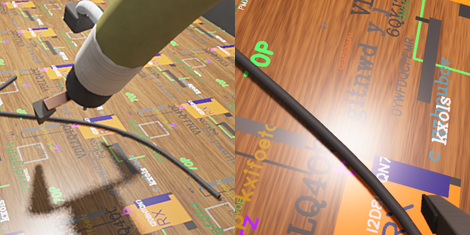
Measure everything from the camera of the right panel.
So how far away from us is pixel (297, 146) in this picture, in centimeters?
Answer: 18.7
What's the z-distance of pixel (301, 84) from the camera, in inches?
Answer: 8.0
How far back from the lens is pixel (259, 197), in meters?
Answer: 0.172
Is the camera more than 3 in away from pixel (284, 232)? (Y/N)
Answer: Y
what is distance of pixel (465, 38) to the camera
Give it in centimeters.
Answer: 24.4
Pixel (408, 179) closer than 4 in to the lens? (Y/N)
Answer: N
